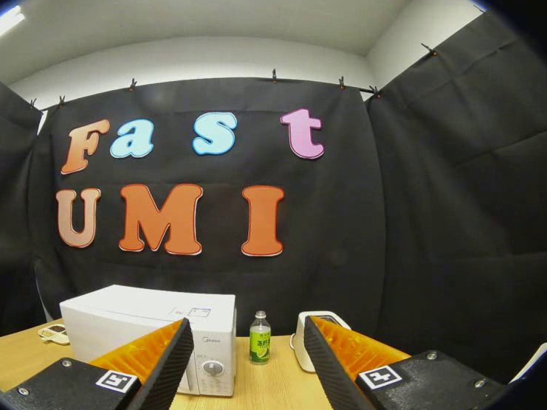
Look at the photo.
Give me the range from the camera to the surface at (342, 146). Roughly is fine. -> 1060 millimeters.
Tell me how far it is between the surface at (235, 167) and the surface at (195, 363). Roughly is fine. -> 813 millimeters or so.
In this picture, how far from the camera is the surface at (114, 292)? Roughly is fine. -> Roughly 524 millimeters.
